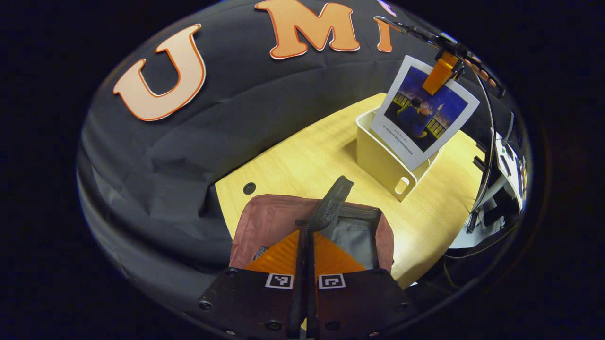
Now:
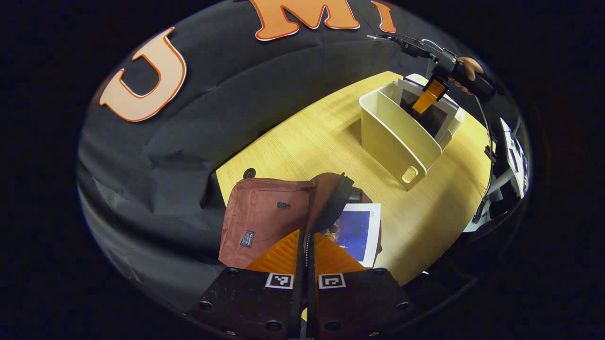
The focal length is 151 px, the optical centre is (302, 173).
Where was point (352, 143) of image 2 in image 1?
[348, 161]
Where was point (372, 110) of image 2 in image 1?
[367, 128]
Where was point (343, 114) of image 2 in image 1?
[339, 135]
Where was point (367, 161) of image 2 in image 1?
[362, 176]
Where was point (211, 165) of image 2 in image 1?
[211, 177]
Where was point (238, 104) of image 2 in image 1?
[246, 118]
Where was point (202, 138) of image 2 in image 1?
[207, 148]
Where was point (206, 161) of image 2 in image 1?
[207, 172]
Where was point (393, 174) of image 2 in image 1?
[386, 188]
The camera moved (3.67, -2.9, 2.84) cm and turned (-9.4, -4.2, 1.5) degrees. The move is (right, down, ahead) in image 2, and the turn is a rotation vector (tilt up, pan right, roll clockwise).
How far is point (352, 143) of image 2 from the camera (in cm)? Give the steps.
In image 1: (348, 161)
Lens distortion: too large to triangulate
Depth ≈ 47.7 cm
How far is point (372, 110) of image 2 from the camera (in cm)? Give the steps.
In image 1: (367, 128)
Lens distortion: too large to triangulate
Depth ≈ 36.1 cm
